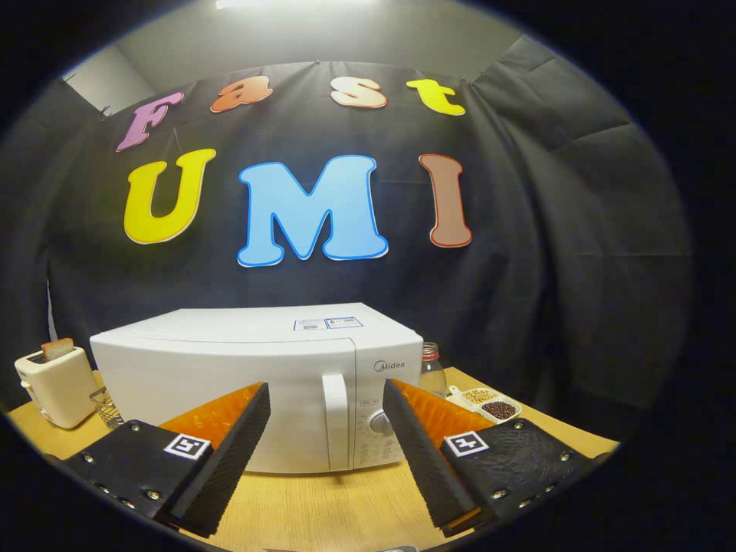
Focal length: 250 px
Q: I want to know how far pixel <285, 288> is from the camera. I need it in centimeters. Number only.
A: 53.4
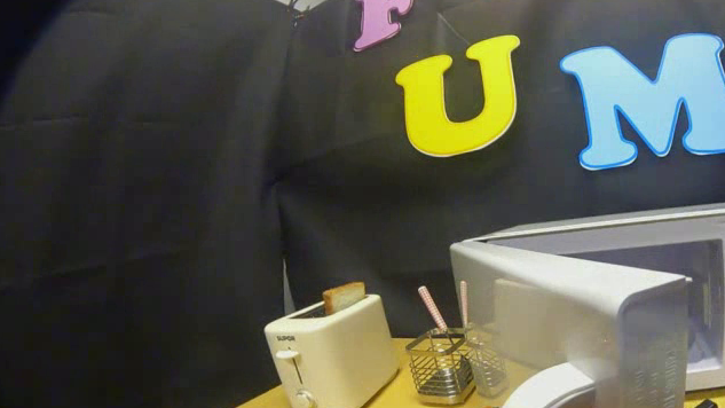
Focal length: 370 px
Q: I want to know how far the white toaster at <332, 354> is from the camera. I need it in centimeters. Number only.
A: 47.1
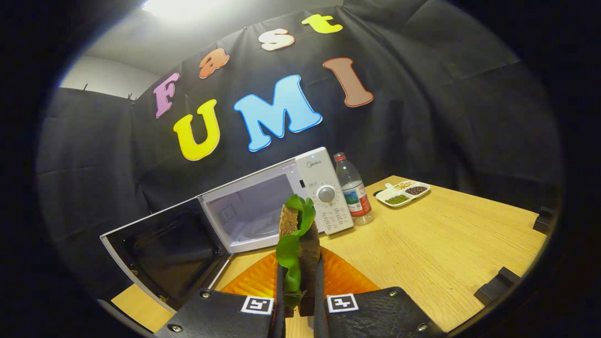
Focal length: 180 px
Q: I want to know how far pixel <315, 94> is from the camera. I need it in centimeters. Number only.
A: 71.5
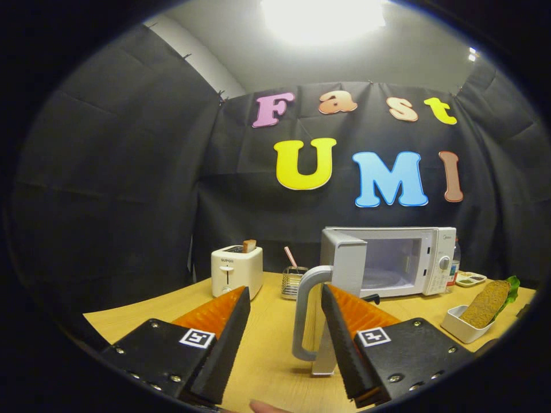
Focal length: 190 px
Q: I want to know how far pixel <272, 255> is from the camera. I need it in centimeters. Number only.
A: 84.4
